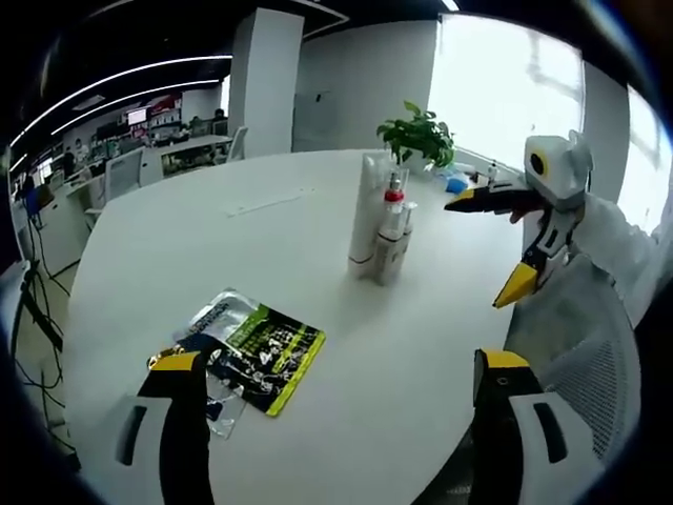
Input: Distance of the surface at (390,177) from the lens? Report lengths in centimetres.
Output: 29.5
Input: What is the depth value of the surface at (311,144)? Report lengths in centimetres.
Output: 335.2
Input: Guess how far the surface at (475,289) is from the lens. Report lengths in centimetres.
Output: 34.6
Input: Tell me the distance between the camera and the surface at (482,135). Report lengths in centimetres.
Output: 178.6
